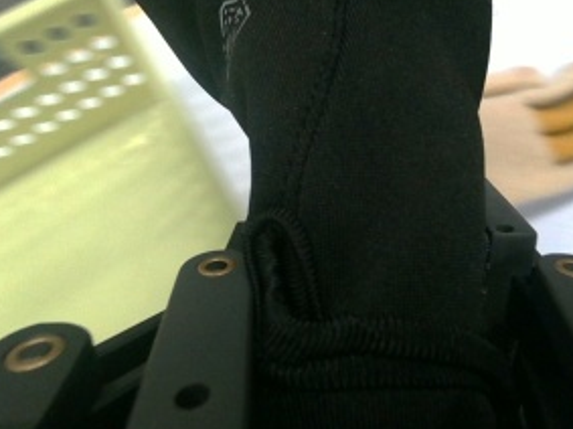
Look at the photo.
Is it the point at column 104, row 108 or the black stretchy fabric glove located at column 359, row 150 that's farther from the camera? -> The point at column 104, row 108, by depth.
Is it the point at column 274, row 205 or the point at column 79, row 41 that's farther from the camera? -> The point at column 79, row 41, by depth.
Could you estimate how far the point at column 424, row 37 is from the camera? -> Roughly 7.4 cm from the viewpoint.
How far is the point at column 424, row 37 located from the black stretchy fabric glove located at column 359, row 150? -> The distance is about 2.4 cm.
I want to know how far the point at column 466, row 219 is from the camera. -> Roughly 7.0 cm from the viewpoint.
Determine the distance from the point at column 466, row 219 to the point at column 79, row 41. -> About 24.9 cm, straight-line.
If you measured straight from the point at column 286, row 427 to the point at column 361, row 17 with a ruler, what would you get? -> Around 6.7 cm.
depth of the point at column 286, row 427 -> The camera is 6.4 cm from the point at column 286, row 427.
